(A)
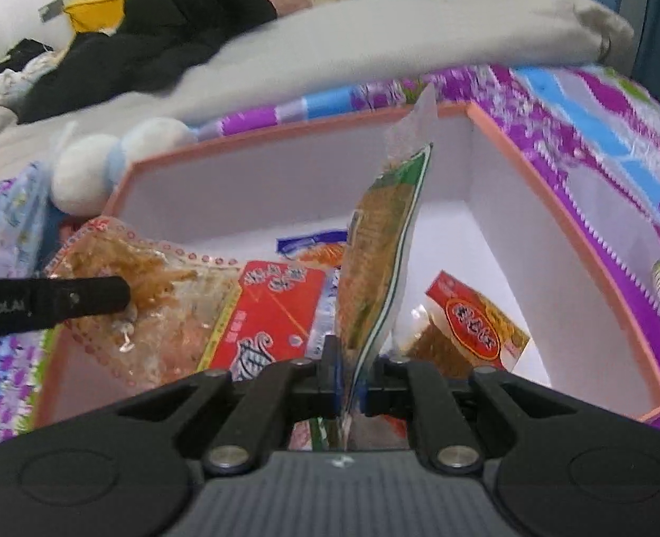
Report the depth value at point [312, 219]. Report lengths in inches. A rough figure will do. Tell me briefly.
It's 16 inches away.
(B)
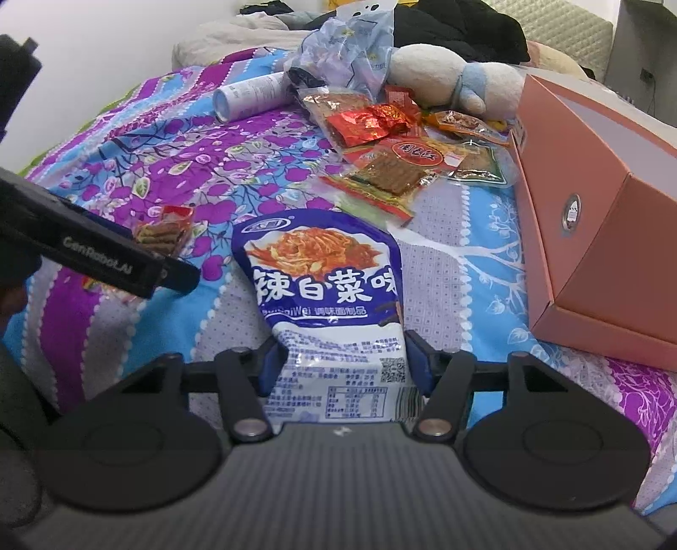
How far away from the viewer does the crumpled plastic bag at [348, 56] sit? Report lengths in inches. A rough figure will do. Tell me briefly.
Around 17 inches.
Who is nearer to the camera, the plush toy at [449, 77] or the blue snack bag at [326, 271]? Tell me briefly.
I'd say the blue snack bag.
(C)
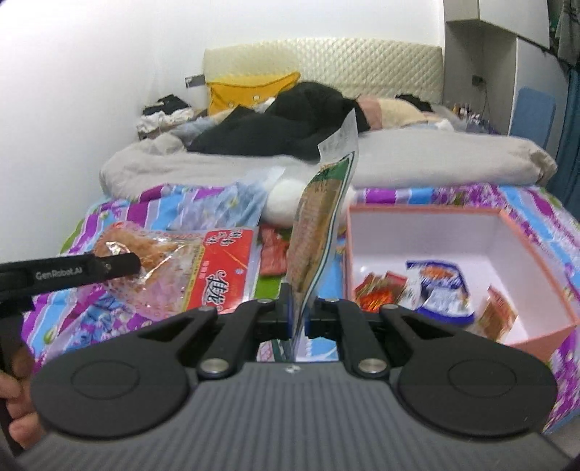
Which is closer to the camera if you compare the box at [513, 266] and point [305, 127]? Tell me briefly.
The box at [513, 266] is nearer the lens.
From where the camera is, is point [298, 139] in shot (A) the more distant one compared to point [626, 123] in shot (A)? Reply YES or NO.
NO
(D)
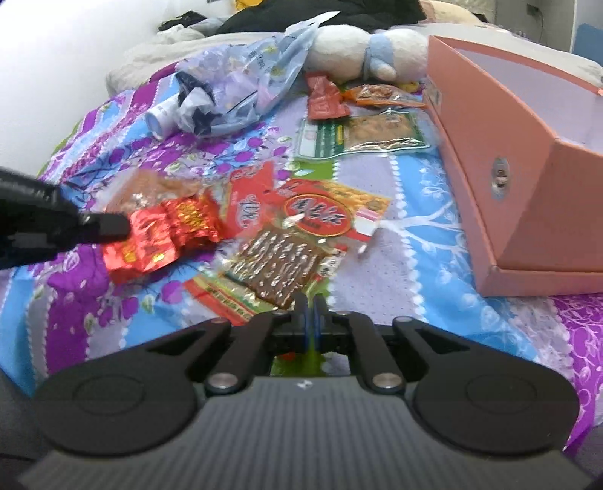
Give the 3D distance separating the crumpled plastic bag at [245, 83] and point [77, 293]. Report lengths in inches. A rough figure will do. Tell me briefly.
Roughly 14 inches in a straight line.
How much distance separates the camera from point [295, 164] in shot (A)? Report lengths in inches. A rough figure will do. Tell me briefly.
Close to 14 inches.
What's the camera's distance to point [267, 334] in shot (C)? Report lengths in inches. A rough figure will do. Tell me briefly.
3 inches or so.
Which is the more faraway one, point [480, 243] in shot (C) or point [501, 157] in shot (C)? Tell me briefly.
It would be point [501, 157] in shot (C).
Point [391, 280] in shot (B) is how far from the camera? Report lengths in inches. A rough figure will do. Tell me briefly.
Around 6 inches.
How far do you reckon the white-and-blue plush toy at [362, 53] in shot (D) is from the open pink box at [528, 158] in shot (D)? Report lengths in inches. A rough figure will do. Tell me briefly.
Straight line: 14 inches.
